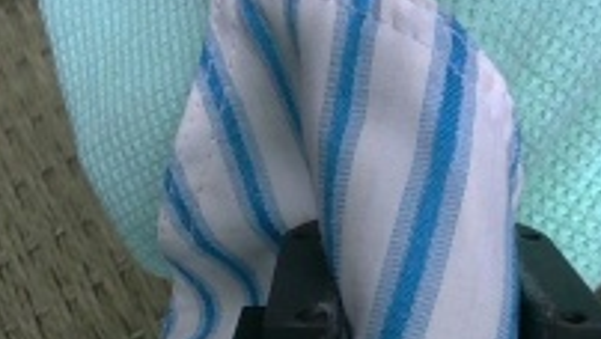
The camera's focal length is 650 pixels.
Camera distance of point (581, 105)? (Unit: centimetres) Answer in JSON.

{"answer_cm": 9.8}

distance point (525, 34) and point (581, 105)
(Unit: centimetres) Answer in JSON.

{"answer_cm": 1.4}

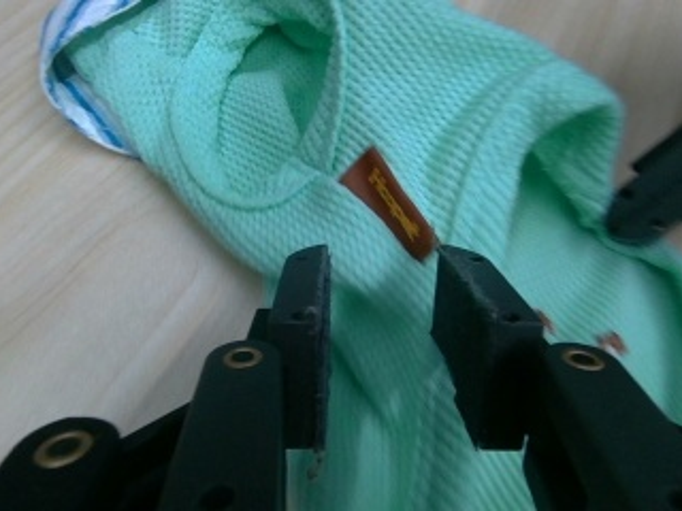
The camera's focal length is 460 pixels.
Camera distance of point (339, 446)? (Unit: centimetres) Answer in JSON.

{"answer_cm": 9.8}

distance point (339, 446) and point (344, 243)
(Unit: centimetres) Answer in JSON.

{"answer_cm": 4.4}

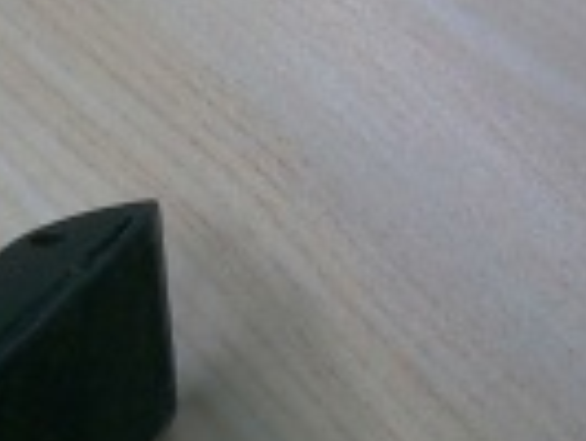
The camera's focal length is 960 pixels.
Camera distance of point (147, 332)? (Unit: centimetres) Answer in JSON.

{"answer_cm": 8.4}

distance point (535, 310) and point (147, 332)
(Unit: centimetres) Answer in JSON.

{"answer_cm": 4.1}

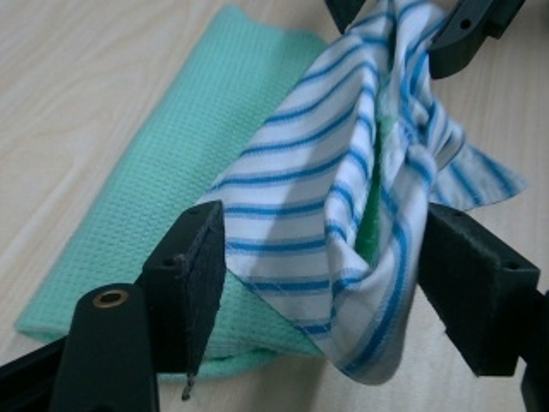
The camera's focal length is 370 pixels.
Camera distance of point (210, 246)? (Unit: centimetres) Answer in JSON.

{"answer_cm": 8.5}

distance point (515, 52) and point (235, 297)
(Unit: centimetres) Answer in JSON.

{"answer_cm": 23.6}

